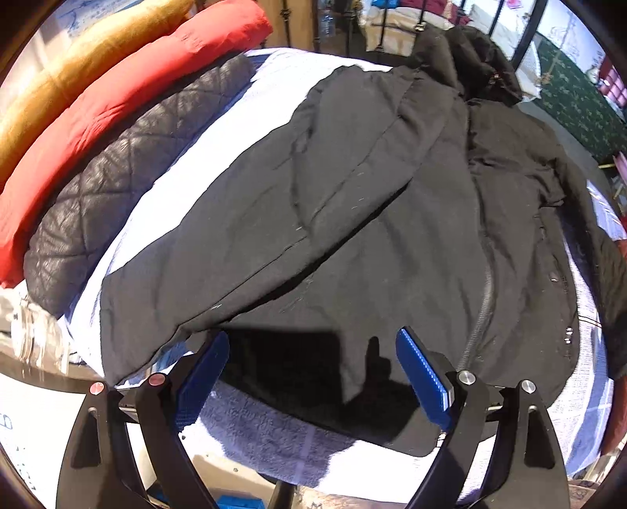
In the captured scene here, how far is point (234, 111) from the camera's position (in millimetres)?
296

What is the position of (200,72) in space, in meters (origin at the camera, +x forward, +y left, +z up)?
(0.238, 0.164, 0.276)

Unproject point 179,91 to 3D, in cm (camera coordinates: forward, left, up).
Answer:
(22.9, 18.3, 23.5)

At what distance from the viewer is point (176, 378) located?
71mm

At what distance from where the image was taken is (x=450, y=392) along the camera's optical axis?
0.065 meters

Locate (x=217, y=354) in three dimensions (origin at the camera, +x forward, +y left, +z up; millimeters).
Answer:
(96, 43, -42)

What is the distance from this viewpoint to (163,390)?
6.2cm

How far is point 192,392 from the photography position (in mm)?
71

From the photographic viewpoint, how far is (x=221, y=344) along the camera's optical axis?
0.336ft

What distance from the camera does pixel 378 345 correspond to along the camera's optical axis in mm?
147

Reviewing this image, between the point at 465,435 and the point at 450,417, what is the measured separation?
0.015m

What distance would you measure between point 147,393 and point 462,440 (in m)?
0.097

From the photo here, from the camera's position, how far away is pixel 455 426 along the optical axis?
0.156ft

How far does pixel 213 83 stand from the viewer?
25.6 centimetres
